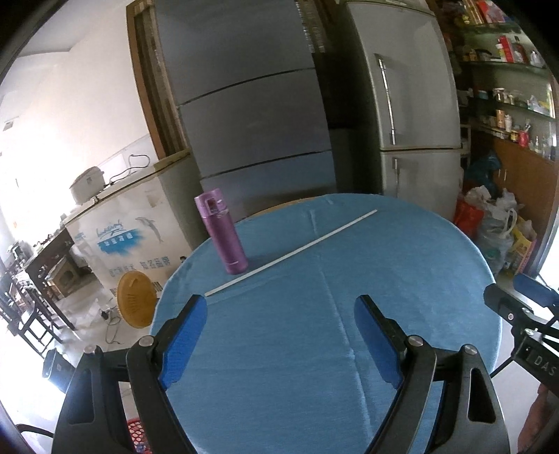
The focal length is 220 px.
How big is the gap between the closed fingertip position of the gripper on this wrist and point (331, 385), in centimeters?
24.0

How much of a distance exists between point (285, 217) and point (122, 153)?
163.0 cm

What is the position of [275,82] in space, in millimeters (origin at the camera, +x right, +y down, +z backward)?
(-14, -580, -641)

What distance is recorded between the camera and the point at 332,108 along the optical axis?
1243 millimetres

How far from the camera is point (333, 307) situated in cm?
38.7

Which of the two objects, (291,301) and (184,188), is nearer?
(291,301)

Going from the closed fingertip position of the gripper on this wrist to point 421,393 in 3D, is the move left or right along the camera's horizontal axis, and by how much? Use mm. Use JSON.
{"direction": "right", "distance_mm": 47}

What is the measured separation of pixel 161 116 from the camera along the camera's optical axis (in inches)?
50.81

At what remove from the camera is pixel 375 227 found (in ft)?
1.867

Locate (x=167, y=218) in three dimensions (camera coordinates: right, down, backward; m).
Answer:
(-0.587, -0.112, -1.014)

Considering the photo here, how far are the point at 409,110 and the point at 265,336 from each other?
1.002 m

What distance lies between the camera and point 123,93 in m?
1.090

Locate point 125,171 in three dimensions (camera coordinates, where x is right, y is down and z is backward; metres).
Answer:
(-1.240, -0.546, -1.335)

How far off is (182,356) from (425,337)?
36.8 centimetres

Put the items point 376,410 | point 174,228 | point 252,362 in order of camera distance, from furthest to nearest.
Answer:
point 174,228 → point 252,362 → point 376,410

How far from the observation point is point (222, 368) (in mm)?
321

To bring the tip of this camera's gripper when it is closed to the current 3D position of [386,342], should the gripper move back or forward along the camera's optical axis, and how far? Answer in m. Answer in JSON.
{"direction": "back", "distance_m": 0.056}

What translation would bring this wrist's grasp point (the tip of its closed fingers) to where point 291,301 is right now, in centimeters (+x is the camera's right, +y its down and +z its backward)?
(2.5, 9.2, -29.6)

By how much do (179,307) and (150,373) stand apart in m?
0.478

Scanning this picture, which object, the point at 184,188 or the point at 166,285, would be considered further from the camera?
the point at 184,188

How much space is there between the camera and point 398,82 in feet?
2.028

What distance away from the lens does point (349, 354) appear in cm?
29.9

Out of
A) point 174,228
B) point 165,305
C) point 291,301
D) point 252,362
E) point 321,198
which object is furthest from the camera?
point 174,228

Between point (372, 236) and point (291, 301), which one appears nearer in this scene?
point (291, 301)

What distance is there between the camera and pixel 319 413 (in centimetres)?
22.7

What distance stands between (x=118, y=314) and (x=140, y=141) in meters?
1.429

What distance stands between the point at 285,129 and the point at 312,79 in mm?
234
